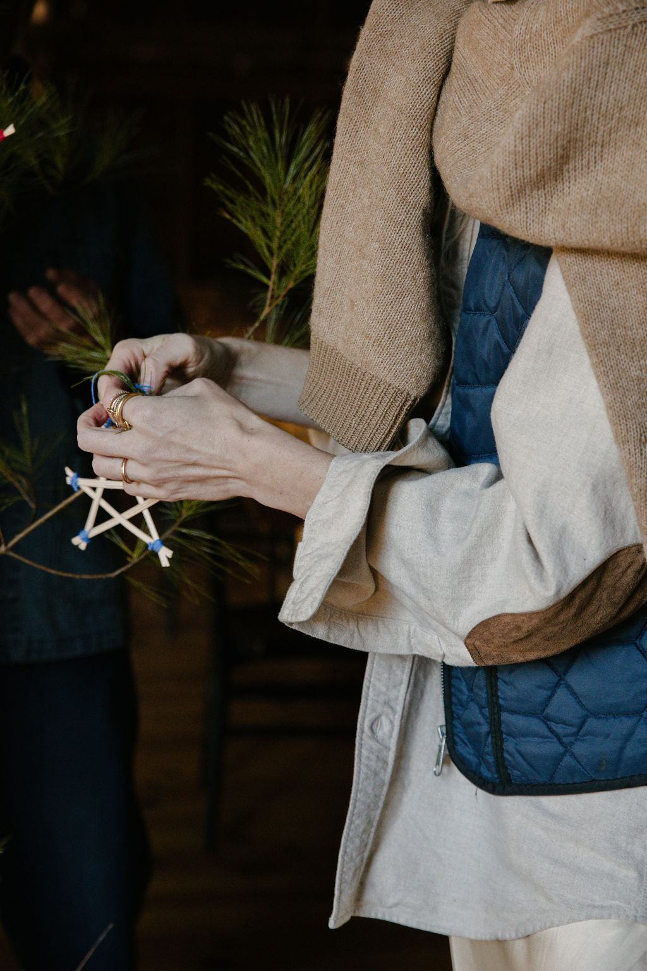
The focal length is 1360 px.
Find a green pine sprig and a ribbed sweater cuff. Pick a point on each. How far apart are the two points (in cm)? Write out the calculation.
Green pine sprig: at (275, 208), depth ≈ 118.6 cm
Ribbed sweater cuff: at (352, 401), depth ≈ 100.8 cm
Offset in the image plane ≈ 19.1 cm
Depth offset = 118.6 - 100.8 = 17.8 cm
Straight-line distance = √(offset in the image plane² + depth offset²) = √(19.1² + 17.8²) = 26.1 cm
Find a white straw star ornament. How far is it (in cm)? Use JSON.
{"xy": [115, 514], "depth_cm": 102.0}
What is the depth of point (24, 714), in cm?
129.6
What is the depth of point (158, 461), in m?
0.954
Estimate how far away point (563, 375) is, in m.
0.861
